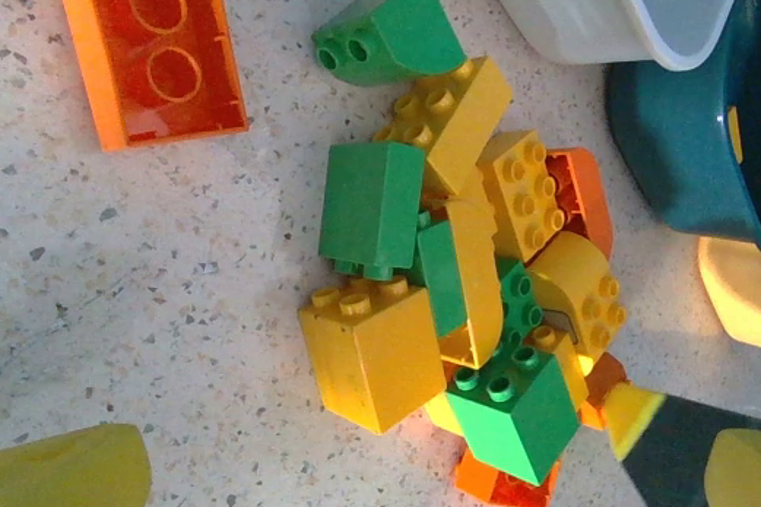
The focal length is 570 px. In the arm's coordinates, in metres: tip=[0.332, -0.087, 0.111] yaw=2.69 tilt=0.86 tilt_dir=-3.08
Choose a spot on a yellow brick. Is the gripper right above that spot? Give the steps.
Yellow brick: at (370, 336)
Spot straight below the gripper: (181, 344)
Offset right in the picture ≈ 0.044 m
Offset up in the picture ≈ 0.000 m
Picture right, in the arm's axes = (cos(yaw), sin(yaw)) = (cos(2.69), sin(2.69)) = (-0.900, 0.436)
Picture up, in the arm's axes = (-sin(yaw), cos(yaw)) = (-0.436, -0.900)
Move = offset right * picture right + offset up * picture up = 0.044 * (-0.900, 0.436) + 0.000 * (-0.436, -0.900) = (-0.040, 0.019) m
New position = tip + move = (0.332, -0.087) + (-0.040, 0.019) = (0.292, -0.068) m
Distance to move = sqrt((-0.040)^2 + 0.019^2) = 0.044 m
Lined up (within 0.02 m)? 0.044 >= 0.02, so no
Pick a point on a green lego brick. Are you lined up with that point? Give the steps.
Green lego brick: at (393, 37)
Spot straight below the gripper: (181, 344)
Offset right in the picture ≈ 0.052 m
Offset up in the picture ≈ 0.090 m
Picture right, in the arm's axes = (cos(yaw), sin(yaw)) = (cos(2.69), sin(2.69)) = (-0.900, 0.436)
Picture up, in the arm's axes = (-sin(yaw), cos(yaw)) = (-0.436, -0.900)
Move = offset right * picture right + offset up * picture up = 0.052 * (-0.900, 0.436) + 0.090 * (-0.436, -0.900) = (-0.086, -0.058) m
New position = tip + move = (0.332, -0.087) + (-0.086, -0.058) = (0.246, -0.145) m
Distance to move = sqrt((-0.086)^2 + (-0.058)^2) = 0.104 m
Lined up (within 0.02 m)? 0.104 >= 0.02, so no
